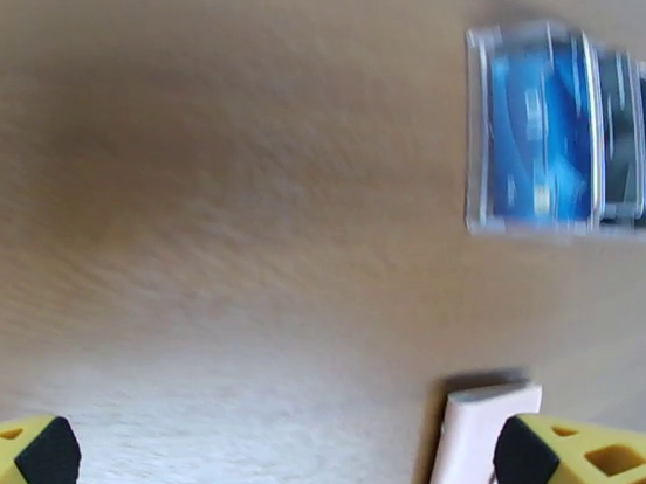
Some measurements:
- In the picture from the camera on the wrist, what's the up/down difference between the pink card holder at (474, 465) and the gripper's direction line?
A) down 13.6cm B) up 13.6cm
- A
- sideways + vertical offset from gripper axis to the credit cards at (574, 132)
A) right 13.1cm, then up 2.0cm B) left 13.1cm, then up 2.0cm
- A
- What's the distance to the pink card holder at (474, 465) from the camera position?
A) 73.3cm B) 39.7cm C) 21.5cm
- C
- Sideways adjustment for the pink card holder at (474, 465)?
A) right 9.1cm B) left 9.1cm
- A
